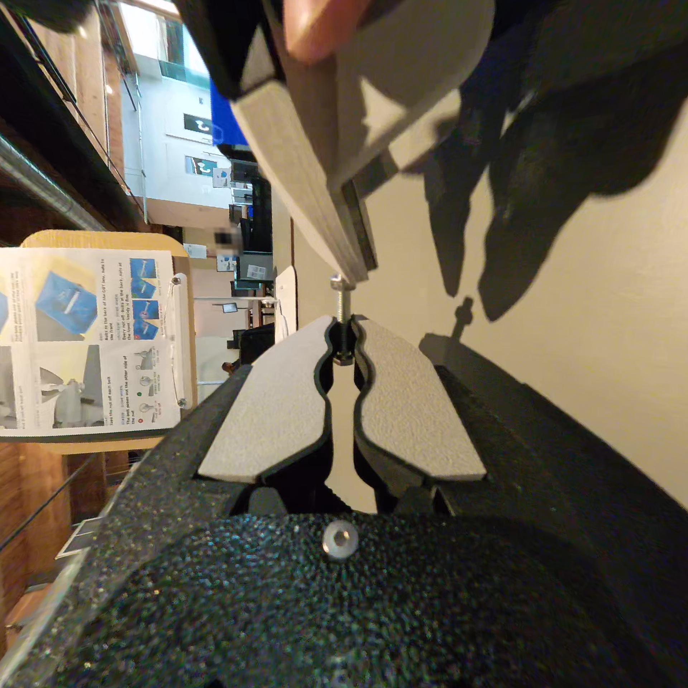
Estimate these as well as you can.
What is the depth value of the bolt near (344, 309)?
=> about 11.9 cm
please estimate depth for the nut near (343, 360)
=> about 12.5 cm
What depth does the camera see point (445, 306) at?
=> about 14.2 cm
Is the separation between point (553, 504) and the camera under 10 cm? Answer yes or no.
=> yes
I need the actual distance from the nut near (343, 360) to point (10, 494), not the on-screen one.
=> about 510.8 cm
